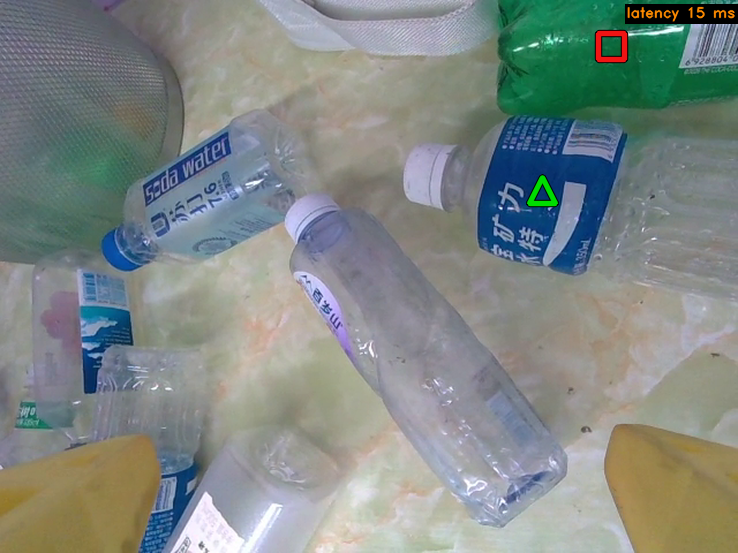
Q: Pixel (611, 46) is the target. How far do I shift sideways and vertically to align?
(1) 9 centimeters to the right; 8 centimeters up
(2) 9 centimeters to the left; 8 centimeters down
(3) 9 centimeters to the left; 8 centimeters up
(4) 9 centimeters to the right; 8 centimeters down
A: (1) 9 centimeters to the right; 8 centimeters up
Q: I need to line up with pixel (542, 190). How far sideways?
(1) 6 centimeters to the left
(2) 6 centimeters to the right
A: (2) 6 centimeters to the right
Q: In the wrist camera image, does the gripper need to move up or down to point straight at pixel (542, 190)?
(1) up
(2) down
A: (1) up
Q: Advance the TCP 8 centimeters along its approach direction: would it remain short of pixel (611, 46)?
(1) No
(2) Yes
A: (2) Yes
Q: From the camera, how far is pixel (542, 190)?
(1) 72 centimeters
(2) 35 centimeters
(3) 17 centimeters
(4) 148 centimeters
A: (3) 17 centimeters
